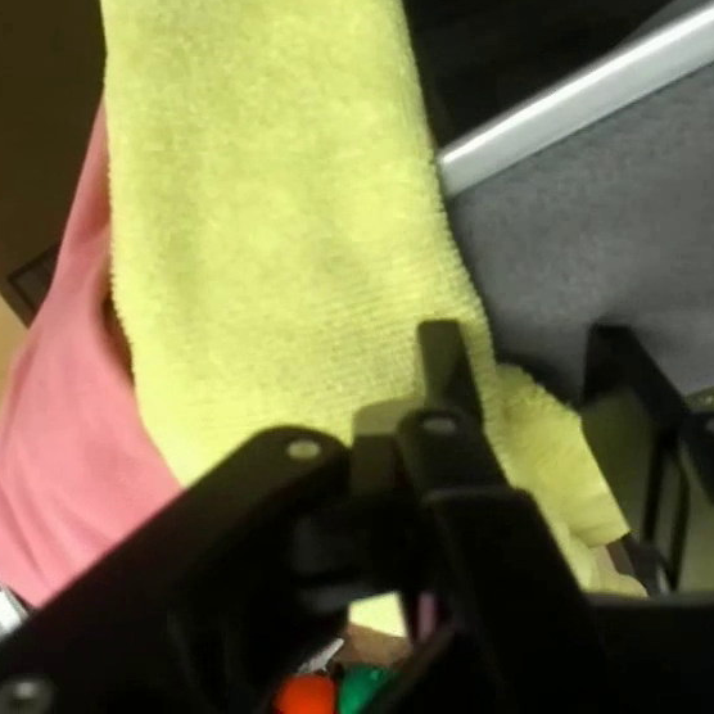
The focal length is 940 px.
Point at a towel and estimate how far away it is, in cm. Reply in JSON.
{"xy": [285, 260], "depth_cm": 17.1}
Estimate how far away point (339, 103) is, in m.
0.175
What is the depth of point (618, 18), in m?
1.226
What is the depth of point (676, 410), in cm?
13.5
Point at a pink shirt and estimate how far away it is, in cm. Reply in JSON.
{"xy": [75, 484], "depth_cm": 22.7}
